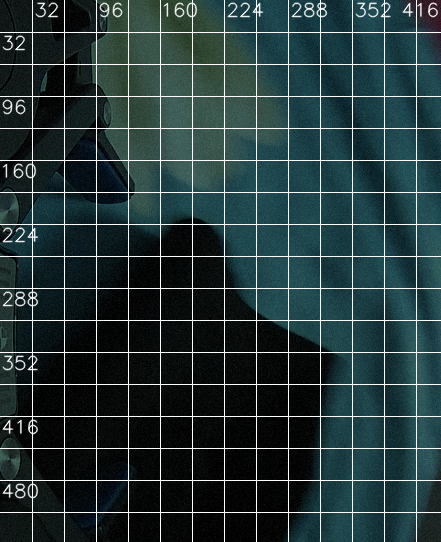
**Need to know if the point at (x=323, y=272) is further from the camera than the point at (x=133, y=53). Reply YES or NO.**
YES

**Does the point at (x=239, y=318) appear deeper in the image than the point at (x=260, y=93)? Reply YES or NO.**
NO

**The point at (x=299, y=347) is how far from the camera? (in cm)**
19.2cm

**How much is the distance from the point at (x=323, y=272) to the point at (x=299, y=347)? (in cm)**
5.6cm

